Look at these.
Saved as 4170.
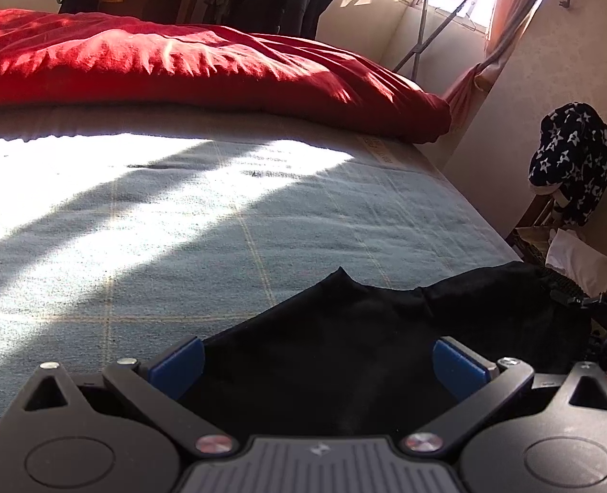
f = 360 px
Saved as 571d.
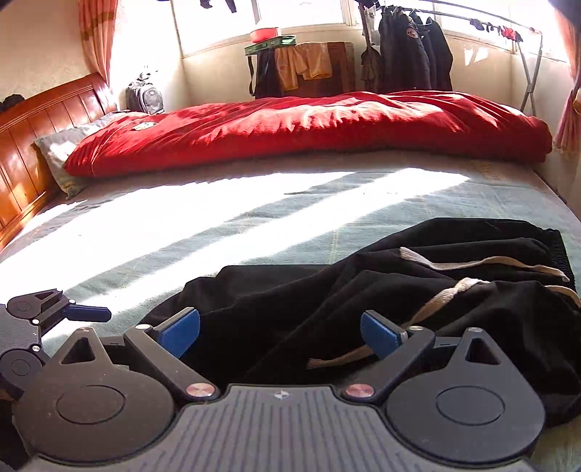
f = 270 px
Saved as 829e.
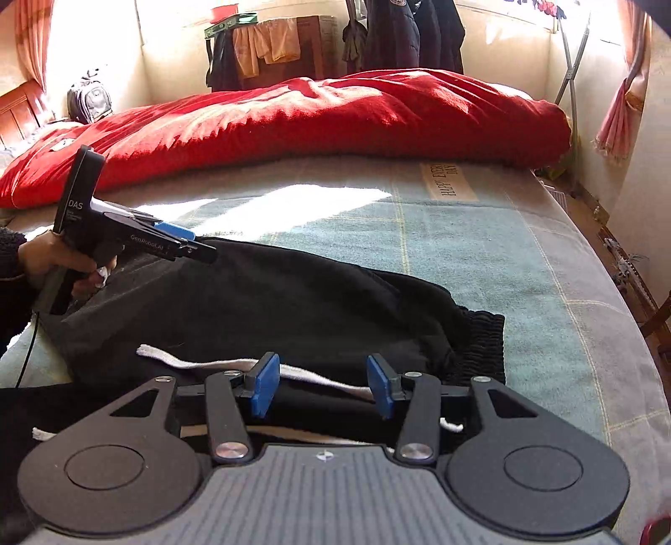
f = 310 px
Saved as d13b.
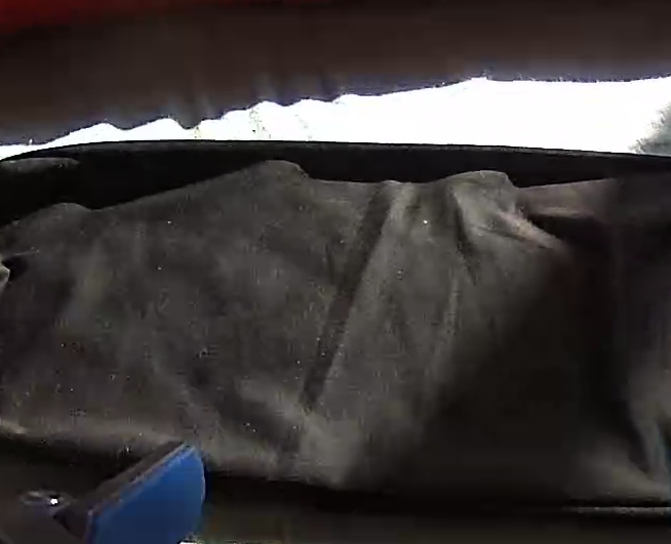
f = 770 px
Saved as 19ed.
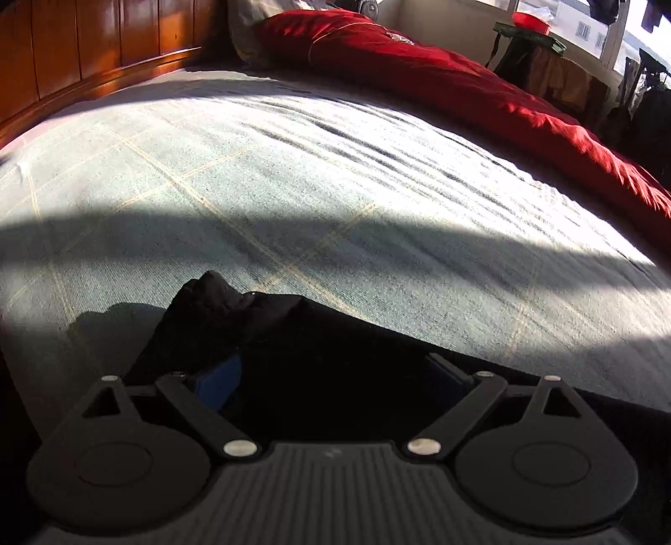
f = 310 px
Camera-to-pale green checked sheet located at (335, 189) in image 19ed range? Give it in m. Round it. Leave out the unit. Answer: 0.29
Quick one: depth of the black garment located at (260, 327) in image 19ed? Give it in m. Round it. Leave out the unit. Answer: 0.13
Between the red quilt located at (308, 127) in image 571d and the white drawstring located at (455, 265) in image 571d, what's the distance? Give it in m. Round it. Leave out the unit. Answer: 0.53
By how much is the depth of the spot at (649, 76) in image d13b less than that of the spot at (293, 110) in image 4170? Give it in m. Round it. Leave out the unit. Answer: 0.25
